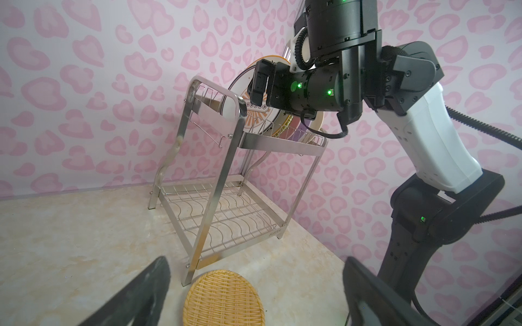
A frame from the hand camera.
Q1. How far off are the gripper fingertips from the dish rack at 270,144?
A1. 30.9cm.

